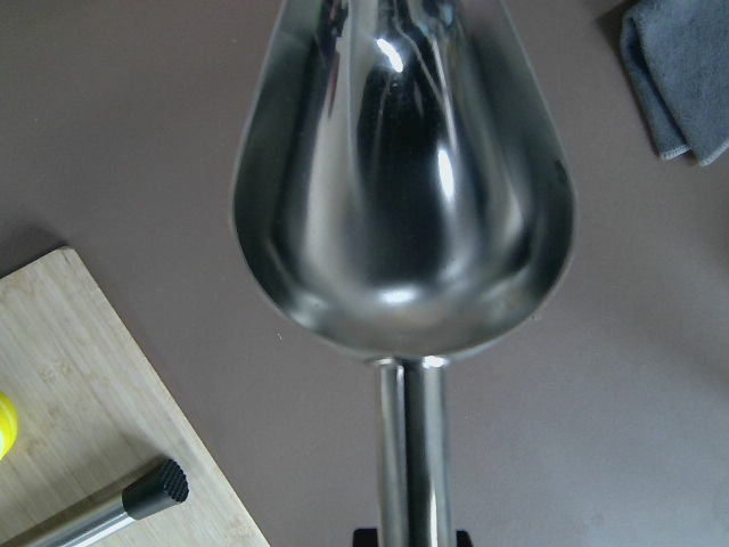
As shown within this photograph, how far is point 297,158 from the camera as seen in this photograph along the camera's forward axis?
0.156 meters

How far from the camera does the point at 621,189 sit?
393 millimetres

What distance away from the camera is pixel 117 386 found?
0.371m

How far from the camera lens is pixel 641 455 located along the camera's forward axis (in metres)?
0.436

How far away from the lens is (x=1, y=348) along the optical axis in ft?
1.177

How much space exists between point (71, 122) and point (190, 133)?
0.079m

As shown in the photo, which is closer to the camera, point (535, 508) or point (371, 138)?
point (371, 138)

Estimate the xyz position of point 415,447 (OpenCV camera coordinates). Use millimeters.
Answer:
(10, 36, 107)

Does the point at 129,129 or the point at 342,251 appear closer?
the point at 342,251

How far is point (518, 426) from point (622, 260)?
0.153 meters

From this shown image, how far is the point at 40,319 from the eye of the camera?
35.8 centimetres

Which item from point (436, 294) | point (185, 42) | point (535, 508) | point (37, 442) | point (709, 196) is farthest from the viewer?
point (535, 508)

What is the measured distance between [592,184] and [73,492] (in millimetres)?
443

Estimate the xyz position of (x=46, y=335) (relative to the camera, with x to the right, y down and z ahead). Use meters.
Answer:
(-0.219, 0.044, 0.360)

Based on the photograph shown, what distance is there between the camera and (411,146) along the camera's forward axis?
15.2 cm

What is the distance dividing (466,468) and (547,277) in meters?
0.244

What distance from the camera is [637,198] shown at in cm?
39.5

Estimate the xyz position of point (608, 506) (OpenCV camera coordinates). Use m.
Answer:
(0.204, 0.197, 0.442)

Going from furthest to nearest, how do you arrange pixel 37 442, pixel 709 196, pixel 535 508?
pixel 535 508 → pixel 709 196 → pixel 37 442

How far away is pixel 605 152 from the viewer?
1.269ft

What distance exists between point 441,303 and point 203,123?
0.280 m

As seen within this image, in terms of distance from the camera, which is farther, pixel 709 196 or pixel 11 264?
pixel 709 196

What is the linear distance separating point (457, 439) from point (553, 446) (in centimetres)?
8.0
